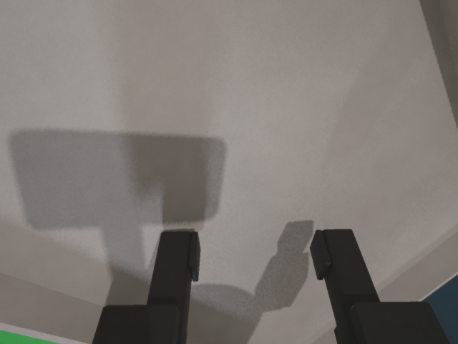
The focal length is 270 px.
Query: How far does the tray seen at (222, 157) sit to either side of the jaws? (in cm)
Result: left: 1.4 cm
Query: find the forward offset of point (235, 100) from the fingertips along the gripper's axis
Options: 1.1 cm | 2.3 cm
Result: 2.3 cm
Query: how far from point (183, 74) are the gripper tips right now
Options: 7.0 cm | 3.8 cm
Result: 7.0 cm
